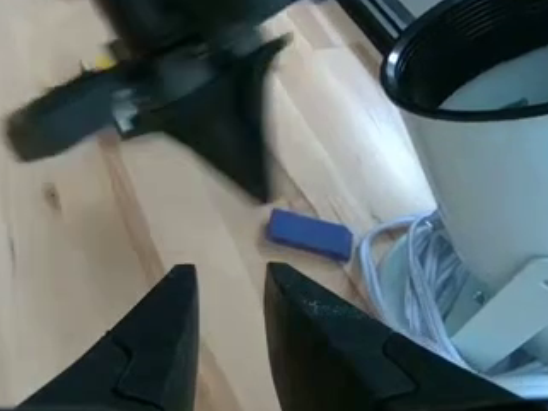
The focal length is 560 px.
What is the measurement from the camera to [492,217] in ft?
0.70

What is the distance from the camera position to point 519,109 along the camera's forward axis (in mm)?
181

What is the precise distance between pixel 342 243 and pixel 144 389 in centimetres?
28.4

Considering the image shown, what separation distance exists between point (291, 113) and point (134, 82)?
17.7 centimetres

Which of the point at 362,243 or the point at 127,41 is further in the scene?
the point at 362,243

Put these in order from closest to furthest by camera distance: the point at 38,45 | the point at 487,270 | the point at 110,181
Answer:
the point at 487,270
the point at 110,181
the point at 38,45

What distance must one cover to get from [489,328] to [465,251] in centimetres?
3.5

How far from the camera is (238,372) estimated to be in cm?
28.3

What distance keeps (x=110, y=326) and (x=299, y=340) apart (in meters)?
0.21

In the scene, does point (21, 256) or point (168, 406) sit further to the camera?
point (21, 256)

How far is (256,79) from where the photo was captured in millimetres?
276

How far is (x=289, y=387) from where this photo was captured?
0.10 metres

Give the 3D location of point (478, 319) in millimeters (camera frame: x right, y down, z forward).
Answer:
(84, 48, 249)

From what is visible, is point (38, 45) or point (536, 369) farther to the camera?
point (38, 45)

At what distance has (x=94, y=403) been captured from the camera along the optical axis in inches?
2.24

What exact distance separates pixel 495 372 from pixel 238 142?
15.7 centimetres

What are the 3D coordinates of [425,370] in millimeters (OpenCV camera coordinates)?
(18, 20, 70)

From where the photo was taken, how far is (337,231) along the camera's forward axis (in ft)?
1.12

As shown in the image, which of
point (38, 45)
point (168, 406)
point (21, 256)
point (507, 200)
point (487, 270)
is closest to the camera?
point (168, 406)

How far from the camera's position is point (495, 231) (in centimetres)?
21.7

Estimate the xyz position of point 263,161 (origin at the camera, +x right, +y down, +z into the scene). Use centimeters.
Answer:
(-0.6, -2.3, 29.3)

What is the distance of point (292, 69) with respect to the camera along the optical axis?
1.426ft

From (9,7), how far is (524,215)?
1.285ft
